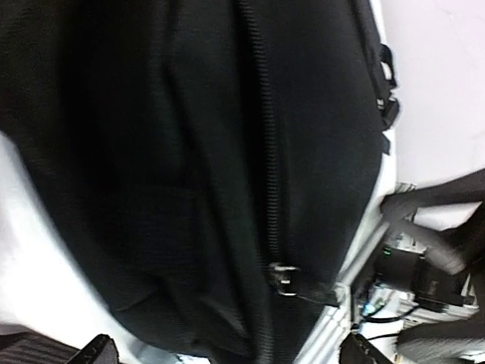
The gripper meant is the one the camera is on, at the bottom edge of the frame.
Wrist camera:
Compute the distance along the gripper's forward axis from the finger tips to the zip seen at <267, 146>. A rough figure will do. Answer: 6 cm
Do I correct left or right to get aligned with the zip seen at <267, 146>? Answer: right
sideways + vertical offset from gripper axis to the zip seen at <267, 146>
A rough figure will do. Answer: 1 cm to the right, then 4 cm up
